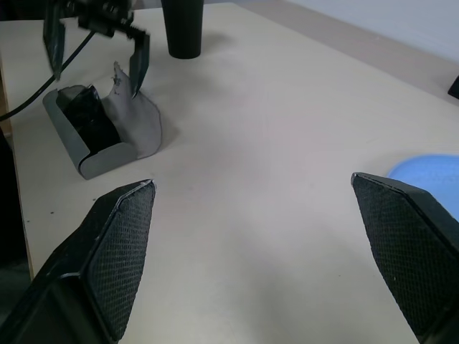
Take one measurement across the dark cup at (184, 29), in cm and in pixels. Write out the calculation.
Actual span ≈ 6.4 cm
Endpoints: (166, 29), (201, 29)
Apparent span = 201 − 166 = 35 px
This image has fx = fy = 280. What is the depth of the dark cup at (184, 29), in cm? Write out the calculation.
Depth = focal length × actual span ÷ apparent span = 280 × 6.4 ÷ 35 = 51.2 cm
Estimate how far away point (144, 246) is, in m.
0.088
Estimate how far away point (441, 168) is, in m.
0.309
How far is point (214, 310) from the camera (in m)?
0.205
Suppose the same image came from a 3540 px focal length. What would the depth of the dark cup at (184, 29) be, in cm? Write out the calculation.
Depth = focal length × actual span ÷ apparent span = 3540 × 6.4 ÷ 35 = 647.3 cm
